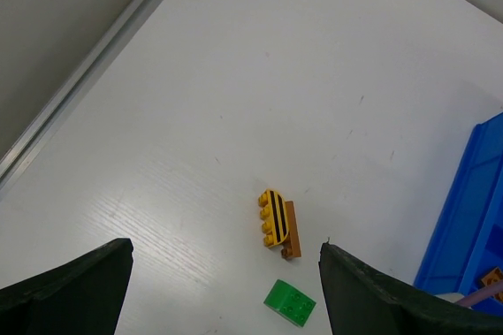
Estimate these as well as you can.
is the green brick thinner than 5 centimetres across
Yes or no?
yes
